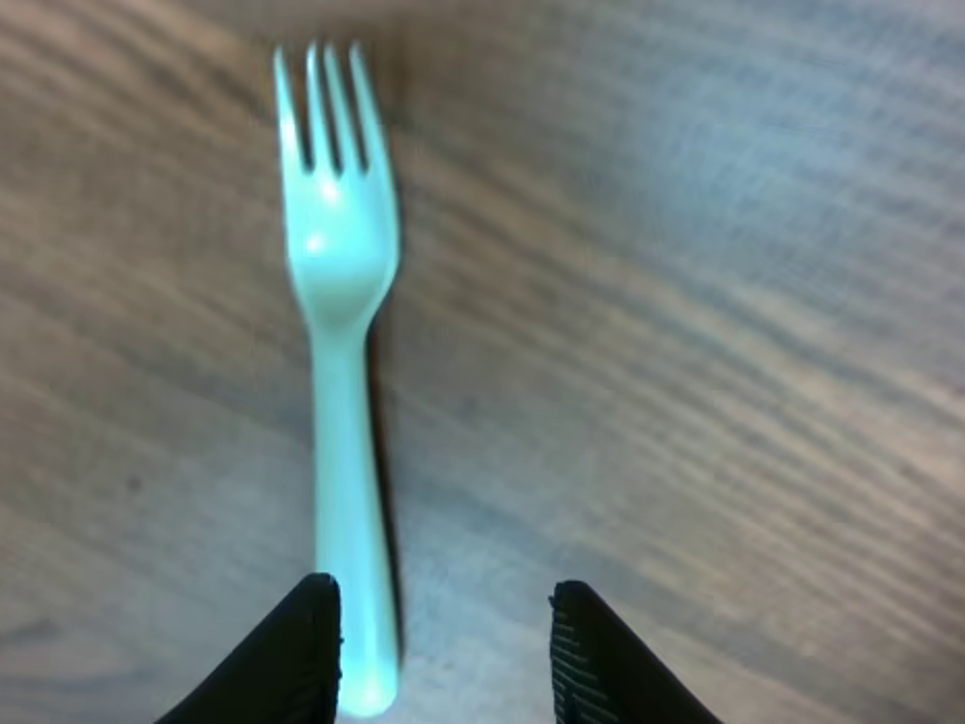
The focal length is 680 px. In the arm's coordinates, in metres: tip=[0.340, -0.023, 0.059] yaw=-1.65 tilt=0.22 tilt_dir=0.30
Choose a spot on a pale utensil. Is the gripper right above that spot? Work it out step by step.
Pale utensil: pixel (339, 198)
Going straight down, the gripper lands at: (471, 439)
Gap right in the image ~ -0.028 m
Gap up in the image ~ 0.055 m
Image right, in the arm's axes = (cos(yaw), sin(yaw)) = (cos(-1.65), sin(-1.65)) = (-0.079, -0.997)
Image up, in the arm's axes = (-sin(yaw), cos(yaw)) = (0.997, -0.079)
Move = gap right * image right + gap up * image up = -0.028 * (-0.079, -0.997) + 0.055 * (0.997, -0.079) = (0.057, 0.024) m
New position = tip + move = (0.340, -0.023) + (0.057, 0.024) = (0.397, 0.001) m
Length of the move = sqrt(0.057**2 + 0.024**2) = 0.062 m
Lined up (within 0.02 m)? 0.062 >= 0.02, so no
